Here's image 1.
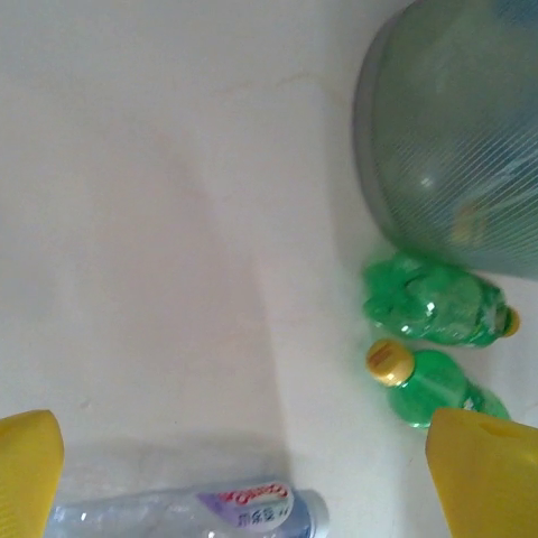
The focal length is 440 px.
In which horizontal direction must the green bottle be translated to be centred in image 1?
Left.
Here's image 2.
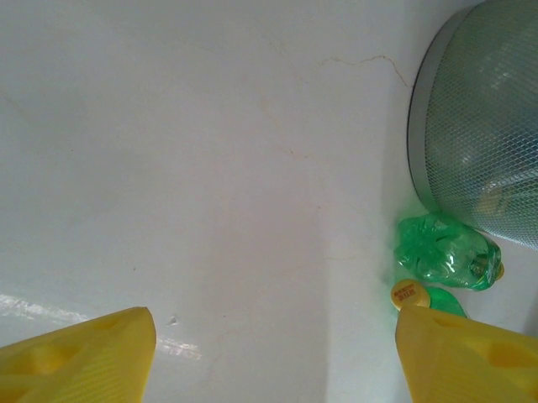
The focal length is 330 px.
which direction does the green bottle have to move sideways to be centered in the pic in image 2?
Left.
